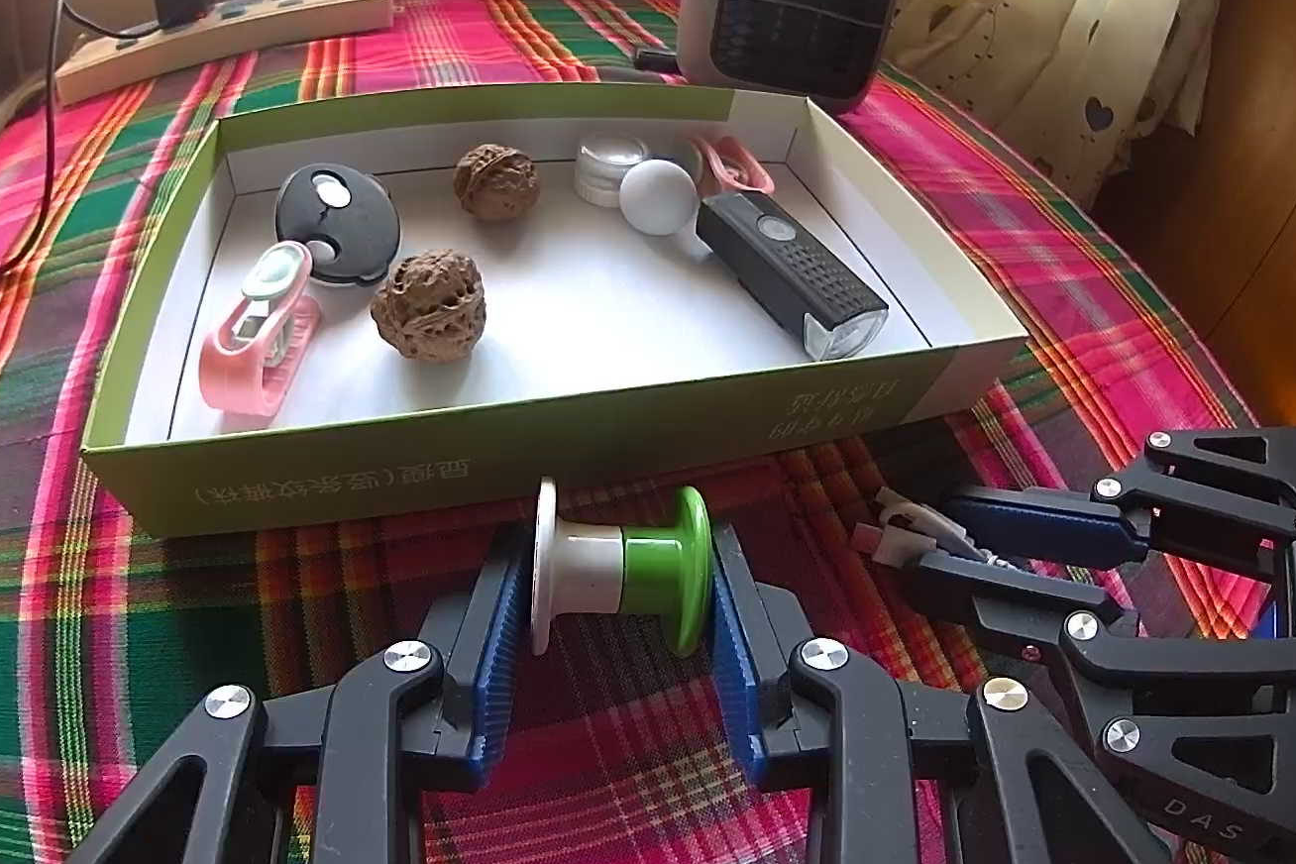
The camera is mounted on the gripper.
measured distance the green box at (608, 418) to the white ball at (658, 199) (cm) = 10
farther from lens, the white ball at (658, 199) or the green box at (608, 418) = white ball
